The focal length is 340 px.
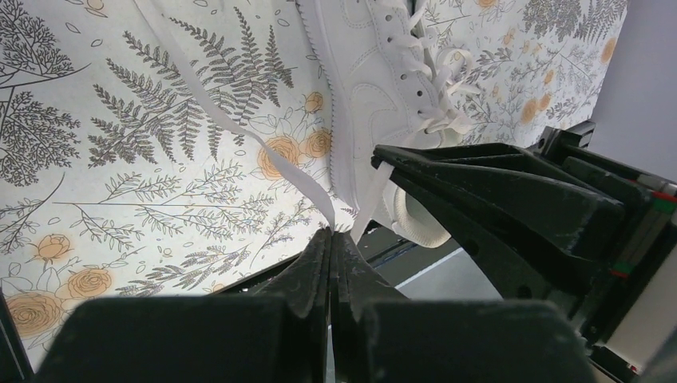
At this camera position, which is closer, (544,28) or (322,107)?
(322,107)

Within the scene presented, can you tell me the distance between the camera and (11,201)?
21.1 cm

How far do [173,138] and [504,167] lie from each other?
0.220 m

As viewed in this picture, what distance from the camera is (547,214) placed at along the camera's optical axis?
0.417ft

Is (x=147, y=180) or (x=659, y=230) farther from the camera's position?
(x=147, y=180)

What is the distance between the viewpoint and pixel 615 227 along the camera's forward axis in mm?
112

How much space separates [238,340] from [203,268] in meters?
0.306

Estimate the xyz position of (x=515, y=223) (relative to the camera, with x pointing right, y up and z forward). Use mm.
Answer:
(74, -12, 145)

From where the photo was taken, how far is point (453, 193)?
0.541ft

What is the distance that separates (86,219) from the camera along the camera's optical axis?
23.9cm

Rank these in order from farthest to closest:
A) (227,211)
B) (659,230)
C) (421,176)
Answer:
(227,211), (421,176), (659,230)

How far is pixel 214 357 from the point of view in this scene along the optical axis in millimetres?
29

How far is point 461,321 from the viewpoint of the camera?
3.1 centimetres

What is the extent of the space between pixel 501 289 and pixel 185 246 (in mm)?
247

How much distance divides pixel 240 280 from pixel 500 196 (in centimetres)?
26.8

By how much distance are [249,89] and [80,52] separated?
0.105 meters

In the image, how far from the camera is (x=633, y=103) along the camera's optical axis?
617mm

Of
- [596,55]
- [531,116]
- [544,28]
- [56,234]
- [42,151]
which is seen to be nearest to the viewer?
[42,151]

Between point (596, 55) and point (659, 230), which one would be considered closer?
point (659, 230)

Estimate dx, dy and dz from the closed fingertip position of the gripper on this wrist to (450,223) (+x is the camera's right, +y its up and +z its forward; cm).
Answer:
(5.6, 0.5, 1.8)

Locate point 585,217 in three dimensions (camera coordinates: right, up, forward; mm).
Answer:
(81, -7, 113)

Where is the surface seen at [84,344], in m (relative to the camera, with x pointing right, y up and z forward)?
(-0.023, -0.013, 0.030)

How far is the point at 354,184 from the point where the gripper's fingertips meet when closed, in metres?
0.176

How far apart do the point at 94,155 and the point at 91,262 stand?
0.083m

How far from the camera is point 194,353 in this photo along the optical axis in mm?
30

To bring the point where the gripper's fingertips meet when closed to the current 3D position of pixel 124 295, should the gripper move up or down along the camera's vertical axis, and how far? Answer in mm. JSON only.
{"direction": "down", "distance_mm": 66}

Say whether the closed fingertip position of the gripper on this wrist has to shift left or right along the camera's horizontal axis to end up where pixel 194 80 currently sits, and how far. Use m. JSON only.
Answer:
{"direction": "left", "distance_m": 0.100}
